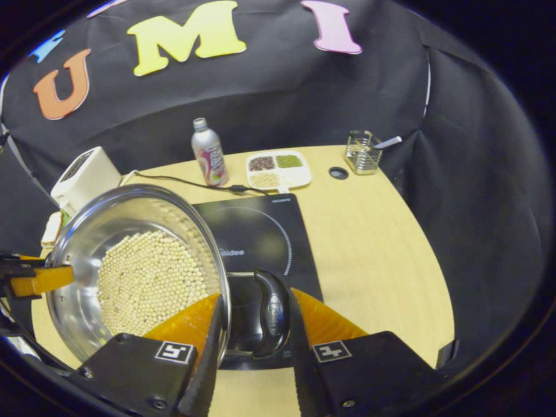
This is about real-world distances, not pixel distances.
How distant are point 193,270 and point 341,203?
36.4 centimetres

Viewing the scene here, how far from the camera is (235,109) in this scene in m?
0.57

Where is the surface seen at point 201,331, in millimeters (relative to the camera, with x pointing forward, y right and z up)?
(80, -37, -72)

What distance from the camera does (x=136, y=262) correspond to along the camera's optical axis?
0.20 meters

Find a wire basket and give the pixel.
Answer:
(364, 153)

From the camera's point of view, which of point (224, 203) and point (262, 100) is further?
point (262, 100)

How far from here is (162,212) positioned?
192mm

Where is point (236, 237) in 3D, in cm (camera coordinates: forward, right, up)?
(34.8, -7.3, -5.8)

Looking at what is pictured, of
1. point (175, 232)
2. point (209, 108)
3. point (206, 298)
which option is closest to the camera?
point (206, 298)

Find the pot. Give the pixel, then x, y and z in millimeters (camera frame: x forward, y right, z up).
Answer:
(99, 236), at (185, -229, -39)

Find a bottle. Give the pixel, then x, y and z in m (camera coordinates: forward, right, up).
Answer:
(209, 151), at (0.420, -0.149, 0.145)

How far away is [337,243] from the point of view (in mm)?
387

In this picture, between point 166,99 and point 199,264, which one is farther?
point 166,99

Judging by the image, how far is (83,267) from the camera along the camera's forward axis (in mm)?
166

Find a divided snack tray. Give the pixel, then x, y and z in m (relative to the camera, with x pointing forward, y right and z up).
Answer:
(278, 168), at (0.531, 0.002, 0.120)

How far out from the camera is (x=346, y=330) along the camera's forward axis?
8.2 cm

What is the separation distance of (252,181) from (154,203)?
332mm

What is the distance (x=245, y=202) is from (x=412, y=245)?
0.39 m

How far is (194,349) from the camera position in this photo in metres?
0.06

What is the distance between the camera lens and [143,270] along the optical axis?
0.19 metres

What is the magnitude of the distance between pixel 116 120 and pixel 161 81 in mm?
223

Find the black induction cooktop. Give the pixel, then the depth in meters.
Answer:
(262, 230), 0.357 meters
